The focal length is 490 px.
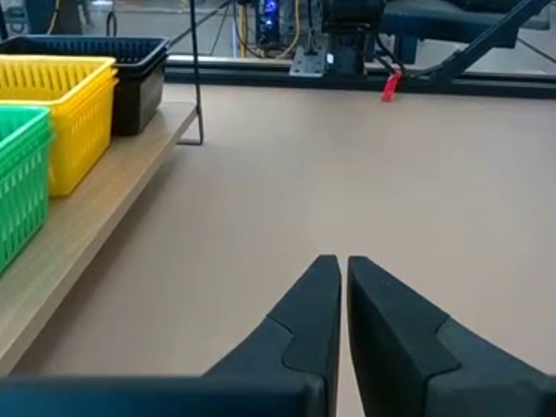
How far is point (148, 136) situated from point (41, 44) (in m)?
0.187

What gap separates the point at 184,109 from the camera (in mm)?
509

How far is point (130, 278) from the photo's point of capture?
349 mm

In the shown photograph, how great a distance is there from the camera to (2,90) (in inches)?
16.87

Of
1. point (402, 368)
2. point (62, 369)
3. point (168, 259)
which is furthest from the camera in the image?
point (168, 259)

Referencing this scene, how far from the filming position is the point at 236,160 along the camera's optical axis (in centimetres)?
51.1

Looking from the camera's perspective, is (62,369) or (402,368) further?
(62,369)

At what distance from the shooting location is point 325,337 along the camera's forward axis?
68mm

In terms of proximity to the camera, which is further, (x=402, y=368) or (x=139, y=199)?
(x=139, y=199)

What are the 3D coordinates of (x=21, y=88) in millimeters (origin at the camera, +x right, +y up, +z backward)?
(-223, 105, -427)

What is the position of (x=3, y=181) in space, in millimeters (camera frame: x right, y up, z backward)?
(-147, 15, -265)

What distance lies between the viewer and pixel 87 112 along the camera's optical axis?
36.0cm

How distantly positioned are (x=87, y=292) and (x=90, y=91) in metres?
0.144

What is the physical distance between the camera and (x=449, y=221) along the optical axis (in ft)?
1.339

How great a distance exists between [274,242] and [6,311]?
0.187 m

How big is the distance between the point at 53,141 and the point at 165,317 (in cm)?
13.7

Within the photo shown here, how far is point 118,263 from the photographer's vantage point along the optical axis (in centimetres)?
36.2

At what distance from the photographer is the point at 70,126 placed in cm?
33.3

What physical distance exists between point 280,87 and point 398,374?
71.1 centimetres

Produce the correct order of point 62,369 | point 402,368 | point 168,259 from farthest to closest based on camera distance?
point 168,259, point 62,369, point 402,368

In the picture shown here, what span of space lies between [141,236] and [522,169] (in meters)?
0.387

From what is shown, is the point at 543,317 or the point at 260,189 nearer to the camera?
the point at 543,317

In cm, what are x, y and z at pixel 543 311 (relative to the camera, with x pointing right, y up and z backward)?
(17.8, -6.9, -31.8)
